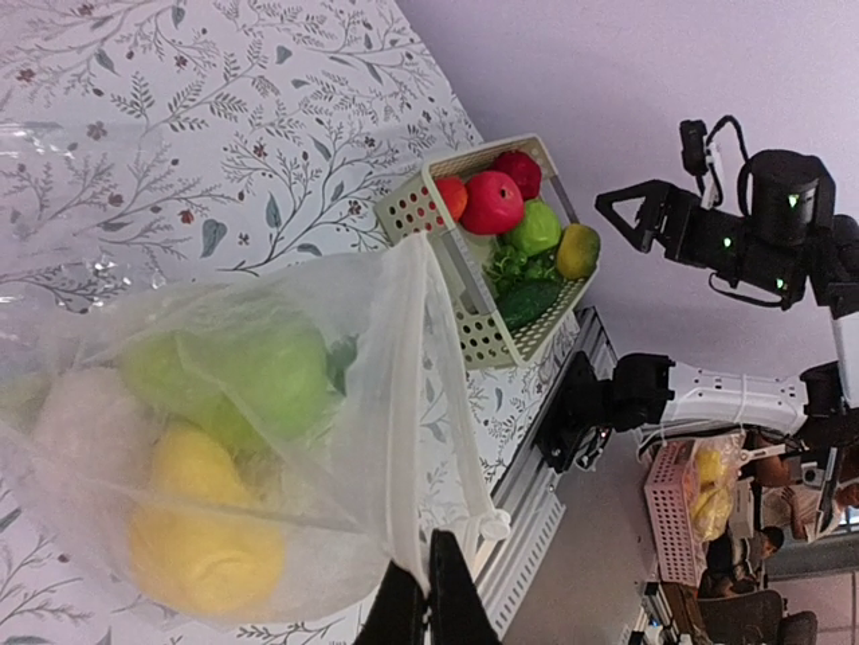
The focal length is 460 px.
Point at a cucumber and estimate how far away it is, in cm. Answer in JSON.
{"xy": [529, 298], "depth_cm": 49.8}
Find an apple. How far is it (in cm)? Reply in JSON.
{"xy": [497, 204], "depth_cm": 49.3}
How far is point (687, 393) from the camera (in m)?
0.472
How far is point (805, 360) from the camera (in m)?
0.596
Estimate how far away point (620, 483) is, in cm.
69.3
